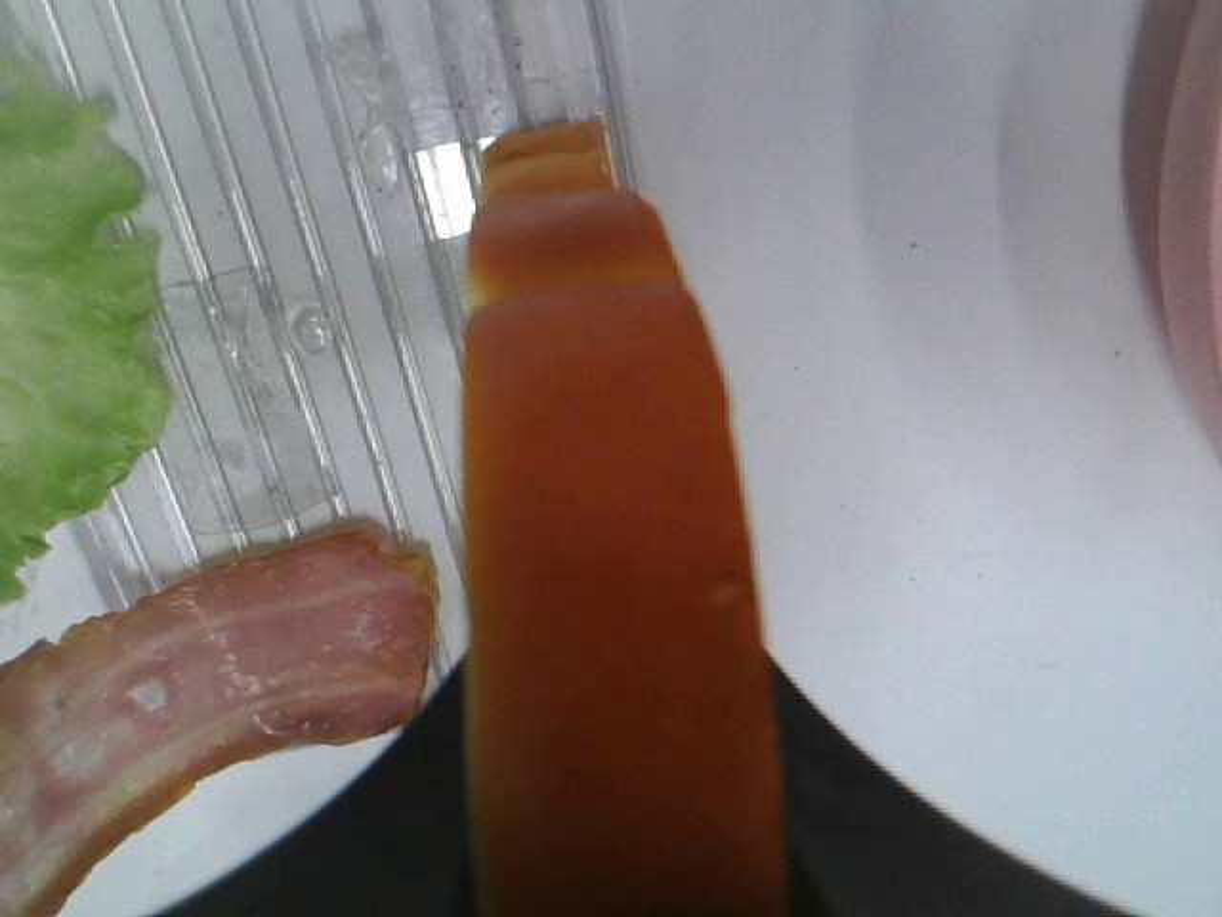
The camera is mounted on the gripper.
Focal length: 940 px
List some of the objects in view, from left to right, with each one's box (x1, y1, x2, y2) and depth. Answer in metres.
1. bacon slice: [0, 531, 435, 915], 0.189 m
2. clear plastic tray: [0, 0, 617, 917], 0.178 m
3. green lettuce leaf: [0, 59, 170, 600], 0.179 m
4. pink plate: [1159, 0, 1222, 449], 0.164 m

